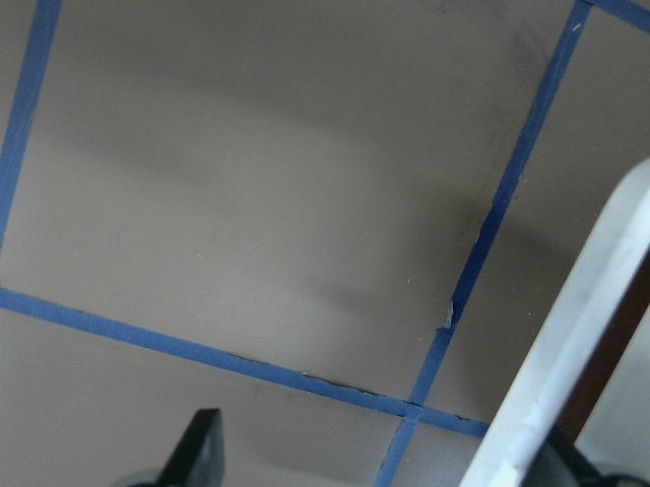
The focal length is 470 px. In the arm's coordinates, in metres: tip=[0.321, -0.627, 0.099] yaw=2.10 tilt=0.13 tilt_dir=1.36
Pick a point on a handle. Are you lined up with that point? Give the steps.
Handle: at (579, 335)
Where the gripper would land: (332, 318)
Offset right in the image ≈ 0.045 m
Offset up in the image ≈ 0.044 m, ignoring height (the point only appears below the landing spot because of the viewpoint)
Image right, in the arm's axes = (cos(yaw), sin(yaw)) = (cos(2.10), sin(2.10)) = (-0.505, 0.863)
Image up, in the arm's axes = (-sin(yaw), cos(yaw)) = (-0.863, -0.505)
Move = offset right × image right + offset up × image up = 0.045 × (-0.505, 0.863) + 0.044 × (-0.863, -0.505) = (-0.061, 0.017) m
Target = tip + move = (0.321, -0.627) + (-0.061, 0.017) = (0.260, -0.610) m
Distance to move = √((-0.061)² + 0.017²) = 0.063 m
Lined up (within 0.02 m)? 0.063 ≥ 0.02, so no
